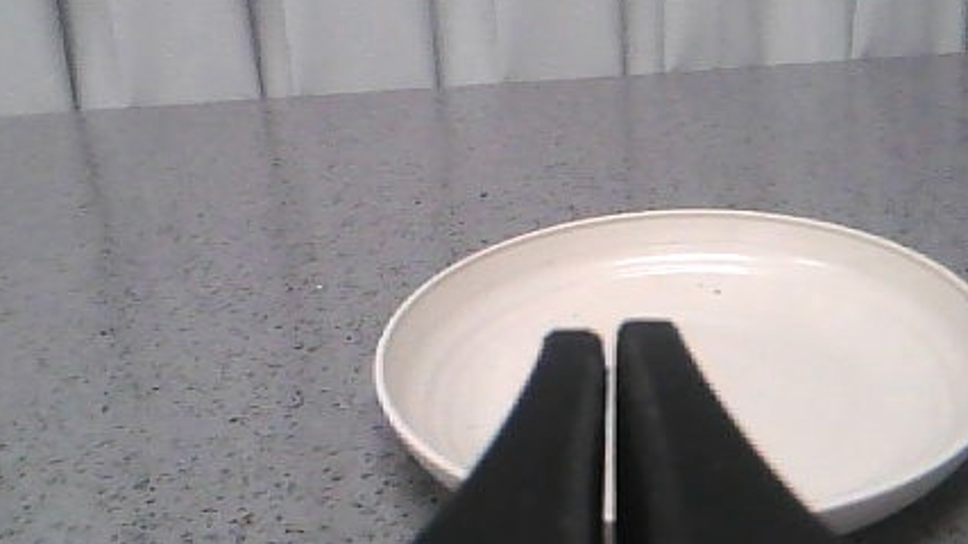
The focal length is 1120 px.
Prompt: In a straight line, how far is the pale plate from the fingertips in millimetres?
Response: That's about 274 millimeters.

